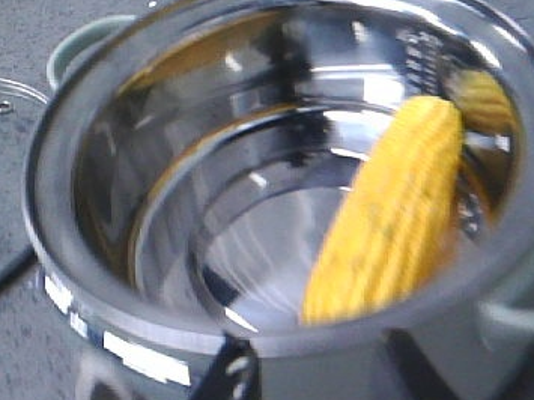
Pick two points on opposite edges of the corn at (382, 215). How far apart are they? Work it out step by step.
Physical size ≈ 5.0 cm
Endpoints: (346, 198), (443, 245)
Size in pixels = √((443 - 346)² + (245 - 198)²) = 108 px
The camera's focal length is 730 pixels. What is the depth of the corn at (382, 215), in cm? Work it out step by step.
Distance from the camera = focal length × physical size / size in pixels = 730 × 5.0 / 108 = 33.8 cm
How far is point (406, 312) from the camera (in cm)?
25.3
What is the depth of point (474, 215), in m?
0.35
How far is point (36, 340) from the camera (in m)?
0.42
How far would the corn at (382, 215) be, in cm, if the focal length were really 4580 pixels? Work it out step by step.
Distance from the camera = focal length × physical size / size in pixels = 4580 × 5.0 / 108 = 212.0 cm
